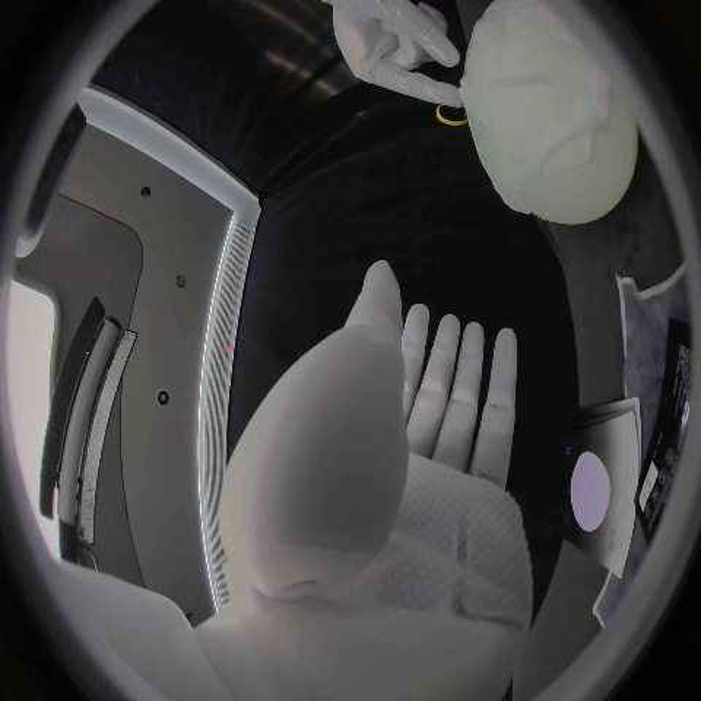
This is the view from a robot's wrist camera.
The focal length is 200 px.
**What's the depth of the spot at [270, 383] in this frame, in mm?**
1021 millimeters.

